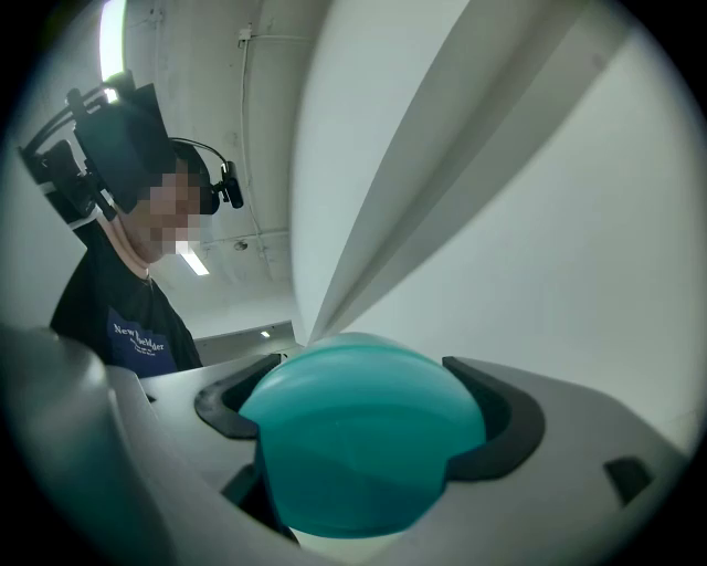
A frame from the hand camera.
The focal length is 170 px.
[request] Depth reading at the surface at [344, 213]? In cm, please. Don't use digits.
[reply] Forty-eight centimetres
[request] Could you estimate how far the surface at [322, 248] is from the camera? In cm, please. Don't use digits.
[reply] Seventy-seven centimetres
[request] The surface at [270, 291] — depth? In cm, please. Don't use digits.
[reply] Three hundred forty-seven centimetres
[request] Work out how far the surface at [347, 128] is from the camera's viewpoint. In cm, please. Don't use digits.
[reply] Thirty-eight centimetres
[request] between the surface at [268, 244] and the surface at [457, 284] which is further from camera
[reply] The surface at [268, 244]
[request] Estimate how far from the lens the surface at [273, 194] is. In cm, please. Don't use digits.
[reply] One hundred eighty-one centimetres
